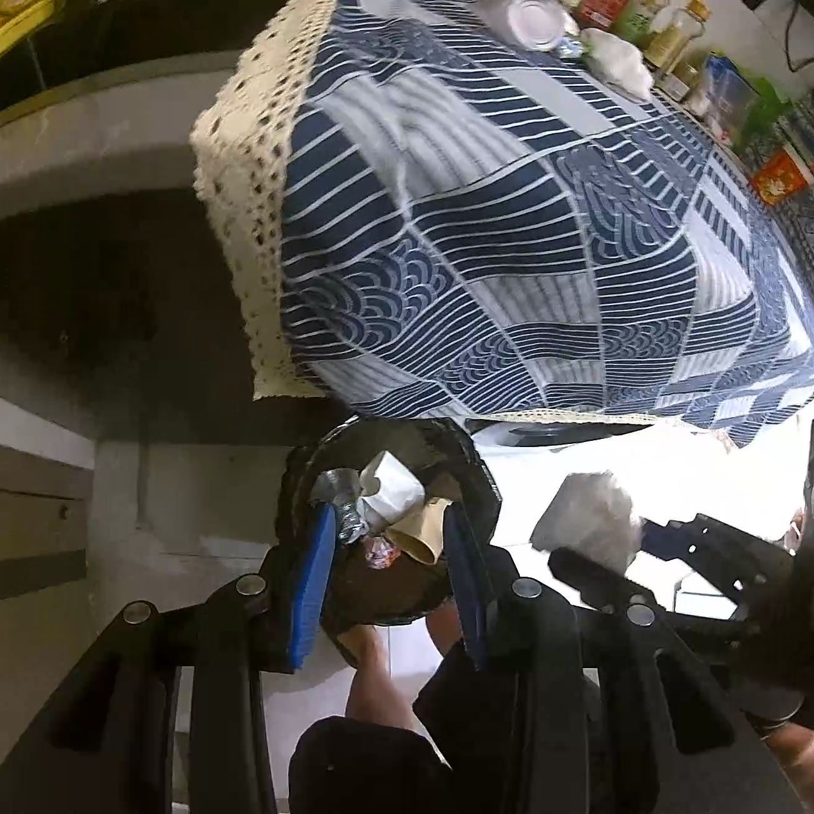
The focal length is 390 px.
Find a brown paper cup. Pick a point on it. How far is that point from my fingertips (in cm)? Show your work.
Where the fingertips would meet: at (390, 519), depth ≈ 13.1 cm
Brown paper cup: at (415, 532), depth ≈ 46.3 cm
Ahead = object depth − fingertip depth = 46.3 − 13.1 = 33.2 cm
Right of the fingertips ≈ 3.0 cm
Down from the fingertips ≈ 10.6 cm
Distance = √(ahead² + right² + down²) = √(33.2² + 3.0² + 10.6²) = 35.0 cm
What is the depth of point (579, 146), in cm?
15.0
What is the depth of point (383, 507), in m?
0.477
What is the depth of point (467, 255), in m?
0.182
